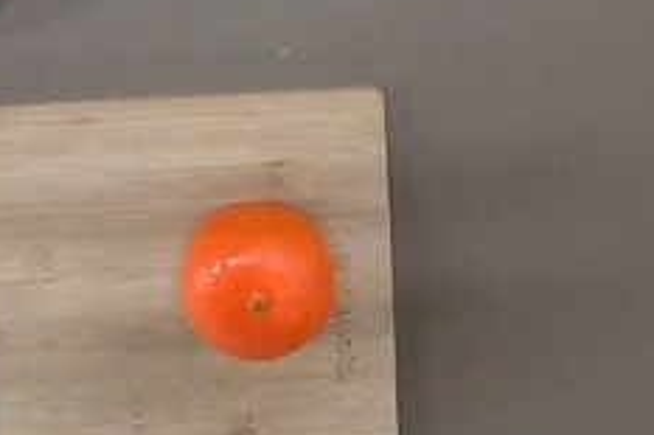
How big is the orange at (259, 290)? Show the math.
Actual span ≈ 7.3 cm
Opposite edges: (259, 203), (259, 360)
Span in the image = 360 - 203 = 157 px
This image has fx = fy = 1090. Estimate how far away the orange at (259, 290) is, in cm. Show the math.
Depth = focal length × actual span / span in the image = 1090 × 7.3 / 157 = 50.7 cm
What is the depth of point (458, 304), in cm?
56.9
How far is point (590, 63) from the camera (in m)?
0.557
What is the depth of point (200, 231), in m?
0.522
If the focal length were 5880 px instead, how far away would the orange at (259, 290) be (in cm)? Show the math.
Depth = focal length × actual span / span in the image = 5880 × 7.3 / 157 = 273.4 cm
